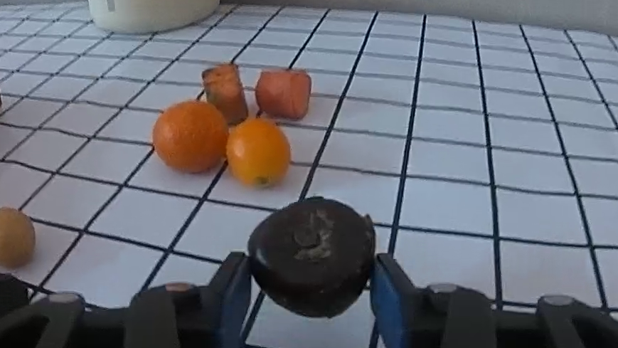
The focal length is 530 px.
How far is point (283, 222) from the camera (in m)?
0.152
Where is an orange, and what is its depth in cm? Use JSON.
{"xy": [191, 132], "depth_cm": 26.9}
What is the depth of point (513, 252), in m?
0.225
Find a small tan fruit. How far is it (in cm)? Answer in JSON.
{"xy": [10, 235], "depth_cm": 20.7}
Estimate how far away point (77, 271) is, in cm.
21.6
